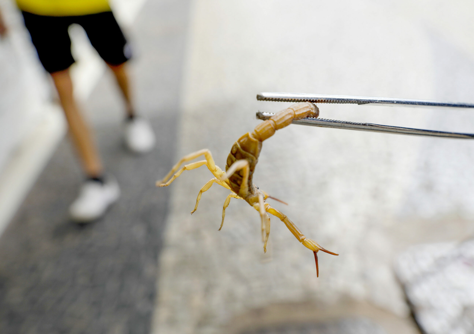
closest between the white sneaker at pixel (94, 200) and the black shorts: The black shorts
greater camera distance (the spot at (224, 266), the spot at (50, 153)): The spot at (50, 153)
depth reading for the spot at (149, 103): 2.1 m
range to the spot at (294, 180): 1.4 m
